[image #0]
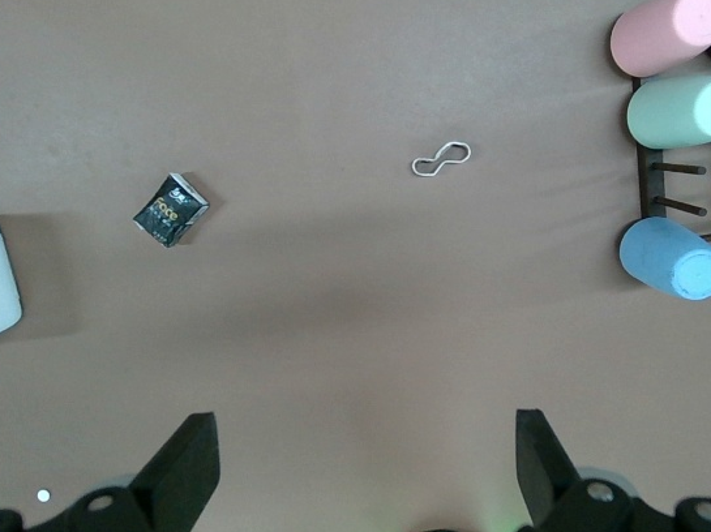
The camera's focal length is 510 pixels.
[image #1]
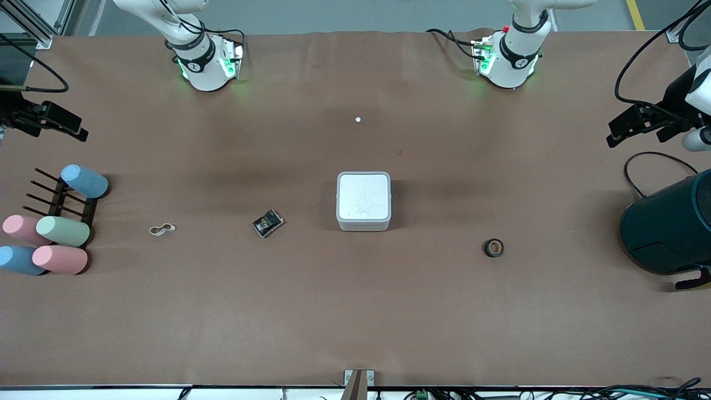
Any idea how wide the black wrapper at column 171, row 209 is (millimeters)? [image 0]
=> approximately 52 millimeters
